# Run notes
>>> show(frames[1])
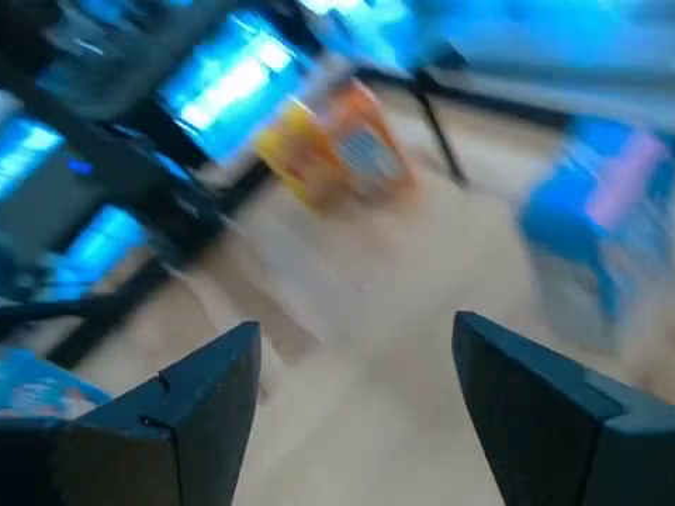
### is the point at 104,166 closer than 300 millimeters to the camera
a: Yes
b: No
b

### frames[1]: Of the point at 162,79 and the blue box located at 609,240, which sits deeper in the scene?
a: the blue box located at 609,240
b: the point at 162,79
b

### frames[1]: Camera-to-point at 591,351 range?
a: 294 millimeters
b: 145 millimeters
a

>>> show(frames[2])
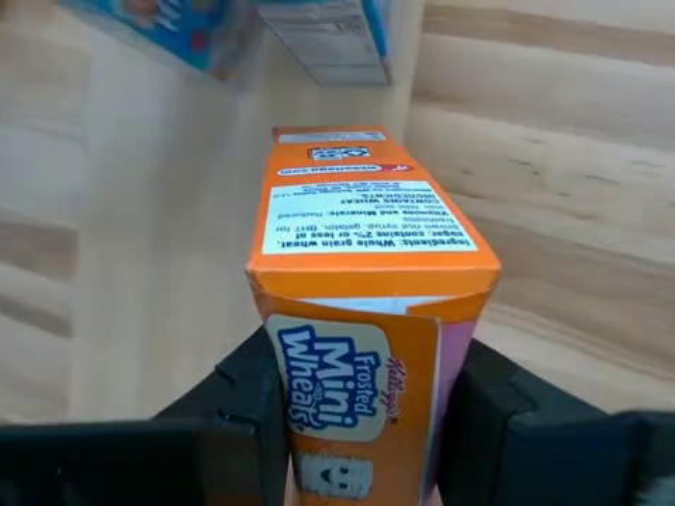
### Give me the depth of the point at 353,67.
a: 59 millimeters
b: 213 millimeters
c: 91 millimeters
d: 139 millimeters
b

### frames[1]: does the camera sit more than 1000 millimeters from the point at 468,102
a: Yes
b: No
b

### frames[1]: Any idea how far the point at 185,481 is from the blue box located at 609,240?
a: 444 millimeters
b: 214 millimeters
b

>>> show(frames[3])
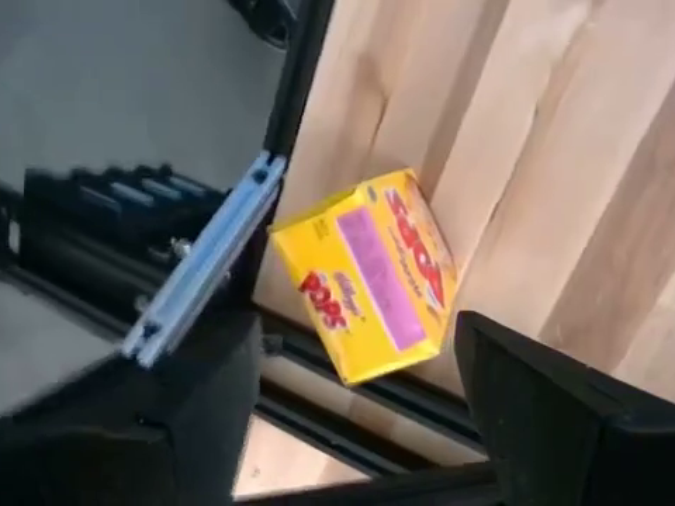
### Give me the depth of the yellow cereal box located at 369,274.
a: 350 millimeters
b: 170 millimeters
b

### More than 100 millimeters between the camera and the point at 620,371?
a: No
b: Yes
b

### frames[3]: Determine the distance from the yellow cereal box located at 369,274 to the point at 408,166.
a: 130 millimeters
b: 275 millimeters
a

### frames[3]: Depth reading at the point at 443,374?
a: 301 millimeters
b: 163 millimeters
a

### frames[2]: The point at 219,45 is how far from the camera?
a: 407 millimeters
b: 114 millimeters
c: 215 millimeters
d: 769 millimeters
c

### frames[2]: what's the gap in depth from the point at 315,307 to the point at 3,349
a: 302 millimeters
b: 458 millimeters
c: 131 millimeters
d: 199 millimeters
a

